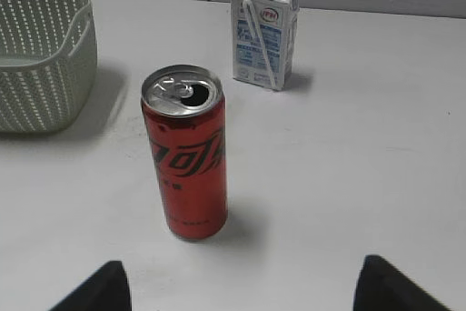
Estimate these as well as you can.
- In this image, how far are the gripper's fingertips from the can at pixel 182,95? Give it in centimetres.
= 18.7
